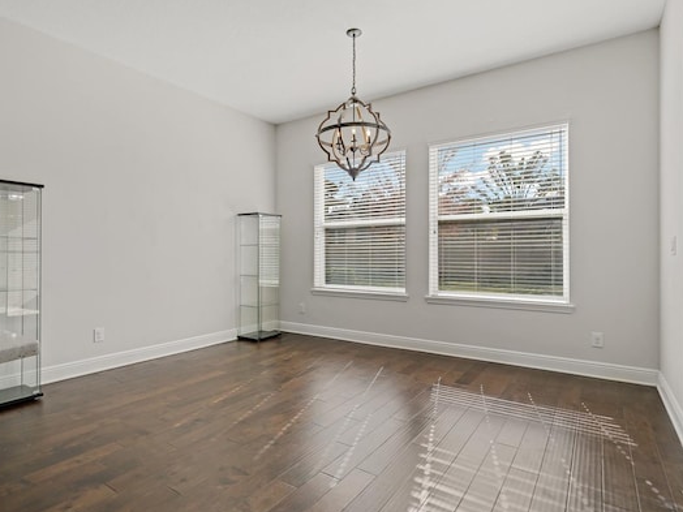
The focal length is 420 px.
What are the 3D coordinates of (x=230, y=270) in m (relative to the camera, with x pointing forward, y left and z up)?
(5.17, 1.38, -0.18)

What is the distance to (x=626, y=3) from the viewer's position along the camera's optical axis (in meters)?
3.13

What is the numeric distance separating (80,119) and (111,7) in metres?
1.08

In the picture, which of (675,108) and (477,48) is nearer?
(675,108)

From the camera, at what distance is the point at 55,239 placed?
11.5 ft

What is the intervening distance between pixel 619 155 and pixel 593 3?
1.22 meters

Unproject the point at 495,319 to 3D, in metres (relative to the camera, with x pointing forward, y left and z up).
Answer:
(4.14, -1.50, -0.62)

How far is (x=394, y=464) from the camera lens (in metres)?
2.18

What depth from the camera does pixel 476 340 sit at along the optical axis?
426 centimetres

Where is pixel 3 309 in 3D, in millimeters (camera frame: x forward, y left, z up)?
(3142, 2559, -403)

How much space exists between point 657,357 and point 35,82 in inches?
217

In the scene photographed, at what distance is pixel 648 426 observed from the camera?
104 inches

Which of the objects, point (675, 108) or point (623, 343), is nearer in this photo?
point (675, 108)

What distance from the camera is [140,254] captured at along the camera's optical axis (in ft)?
13.7

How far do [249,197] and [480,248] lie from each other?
2.92m

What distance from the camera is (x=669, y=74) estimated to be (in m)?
2.98

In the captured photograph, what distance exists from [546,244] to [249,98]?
11.7ft

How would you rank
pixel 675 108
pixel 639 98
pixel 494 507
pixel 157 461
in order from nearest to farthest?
pixel 494 507 → pixel 157 461 → pixel 675 108 → pixel 639 98

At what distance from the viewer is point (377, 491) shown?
1.93m

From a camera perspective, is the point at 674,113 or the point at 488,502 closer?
the point at 488,502

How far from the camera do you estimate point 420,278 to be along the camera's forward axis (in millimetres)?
4625

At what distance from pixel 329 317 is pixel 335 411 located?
2.45 metres

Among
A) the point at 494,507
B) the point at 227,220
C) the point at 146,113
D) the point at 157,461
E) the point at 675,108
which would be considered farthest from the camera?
the point at 227,220
